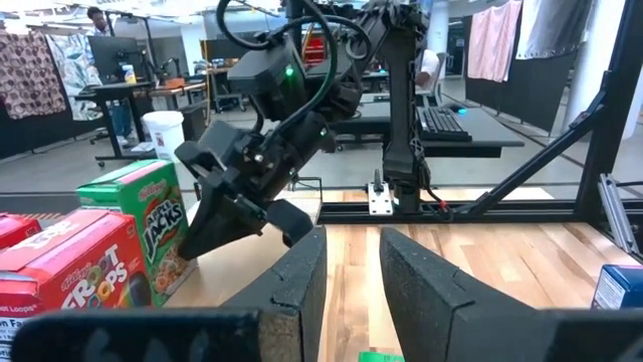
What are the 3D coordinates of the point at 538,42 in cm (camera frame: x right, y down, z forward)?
(249.5, -164.9, 375.9)

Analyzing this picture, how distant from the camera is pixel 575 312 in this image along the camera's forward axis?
0.117 feet

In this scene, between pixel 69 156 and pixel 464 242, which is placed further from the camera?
pixel 69 156

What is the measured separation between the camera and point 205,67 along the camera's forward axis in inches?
210.03

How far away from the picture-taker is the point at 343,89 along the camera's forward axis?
1.206 ft

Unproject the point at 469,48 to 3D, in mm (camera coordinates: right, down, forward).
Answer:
(2666, -2481, 5928)

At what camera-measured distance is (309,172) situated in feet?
11.143

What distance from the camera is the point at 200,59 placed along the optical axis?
211.77 inches

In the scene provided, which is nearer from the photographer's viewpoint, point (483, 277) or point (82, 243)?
point (82, 243)

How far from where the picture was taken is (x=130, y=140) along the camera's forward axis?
4164 millimetres

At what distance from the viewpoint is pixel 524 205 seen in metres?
0.701

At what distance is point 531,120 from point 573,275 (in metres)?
4.664

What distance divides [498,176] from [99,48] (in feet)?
14.222

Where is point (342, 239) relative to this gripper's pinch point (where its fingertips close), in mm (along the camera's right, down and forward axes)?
(25, 93, 547)

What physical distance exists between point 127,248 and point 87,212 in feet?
0.105

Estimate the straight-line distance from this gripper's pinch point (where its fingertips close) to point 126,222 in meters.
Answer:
0.157

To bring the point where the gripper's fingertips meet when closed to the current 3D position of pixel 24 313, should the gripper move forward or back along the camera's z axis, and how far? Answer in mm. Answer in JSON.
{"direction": "forward", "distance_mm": 30}

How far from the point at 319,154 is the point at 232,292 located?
3.659 m

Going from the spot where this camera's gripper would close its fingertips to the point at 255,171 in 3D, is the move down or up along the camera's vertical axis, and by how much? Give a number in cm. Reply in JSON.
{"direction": "up", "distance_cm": 3.1}

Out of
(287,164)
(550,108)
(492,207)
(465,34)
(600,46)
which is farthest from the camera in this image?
(465,34)

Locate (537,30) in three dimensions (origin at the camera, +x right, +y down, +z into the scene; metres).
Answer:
(2.468, -1.780, 3.736)

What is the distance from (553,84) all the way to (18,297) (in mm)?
4870

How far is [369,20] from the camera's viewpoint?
46.4cm

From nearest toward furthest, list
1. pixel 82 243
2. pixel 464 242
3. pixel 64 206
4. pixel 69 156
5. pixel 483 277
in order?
1. pixel 82 243
2. pixel 483 277
3. pixel 464 242
4. pixel 64 206
5. pixel 69 156

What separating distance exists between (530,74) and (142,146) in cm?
514.7

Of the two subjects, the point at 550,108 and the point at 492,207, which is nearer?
the point at 492,207

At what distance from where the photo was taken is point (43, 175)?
3.708 meters
